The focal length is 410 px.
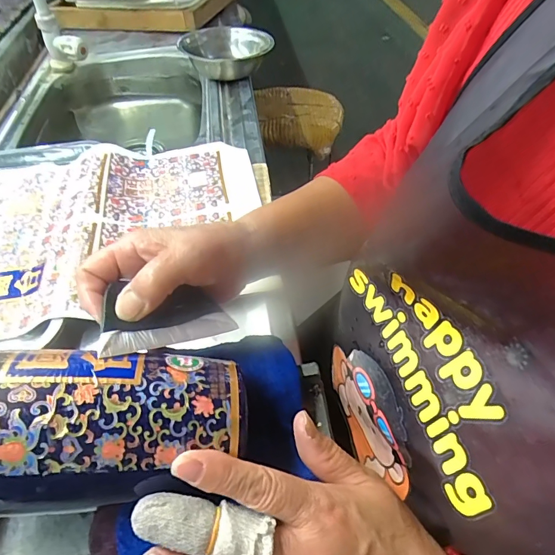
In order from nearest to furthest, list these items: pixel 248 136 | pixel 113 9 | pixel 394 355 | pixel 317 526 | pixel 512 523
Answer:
pixel 512 523, pixel 317 526, pixel 394 355, pixel 248 136, pixel 113 9

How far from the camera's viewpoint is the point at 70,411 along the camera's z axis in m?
0.20

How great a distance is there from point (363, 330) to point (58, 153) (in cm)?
50.1

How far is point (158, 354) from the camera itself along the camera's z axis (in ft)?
0.80

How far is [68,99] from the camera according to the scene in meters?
0.84

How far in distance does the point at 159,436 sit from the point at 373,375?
14.1 centimetres

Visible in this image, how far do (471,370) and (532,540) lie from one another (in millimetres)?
74

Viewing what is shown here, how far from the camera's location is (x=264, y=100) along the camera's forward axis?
1184 mm

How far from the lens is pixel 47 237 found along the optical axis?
463 millimetres

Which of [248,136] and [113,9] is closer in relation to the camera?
[248,136]

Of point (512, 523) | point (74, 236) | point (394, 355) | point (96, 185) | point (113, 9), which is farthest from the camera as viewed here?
point (113, 9)

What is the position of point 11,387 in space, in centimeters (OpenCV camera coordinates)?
(-12.9, 5.3, 19.8)

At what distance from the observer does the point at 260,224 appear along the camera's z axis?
0.31 m

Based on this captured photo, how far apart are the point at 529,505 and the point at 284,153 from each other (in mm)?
985

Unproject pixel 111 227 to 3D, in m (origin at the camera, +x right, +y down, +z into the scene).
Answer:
(-0.186, -0.056, 0.461)

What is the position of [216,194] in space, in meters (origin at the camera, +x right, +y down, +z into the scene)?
(-0.075, -0.101, 0.503)

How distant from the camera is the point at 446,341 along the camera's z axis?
22.5cm

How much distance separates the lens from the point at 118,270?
268mm

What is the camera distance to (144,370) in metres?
0.22

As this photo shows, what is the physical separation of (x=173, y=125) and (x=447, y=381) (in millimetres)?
732

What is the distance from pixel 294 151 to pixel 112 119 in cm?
44.4

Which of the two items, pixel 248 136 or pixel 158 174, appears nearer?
pixel 158 174

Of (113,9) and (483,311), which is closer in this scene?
(483,311)
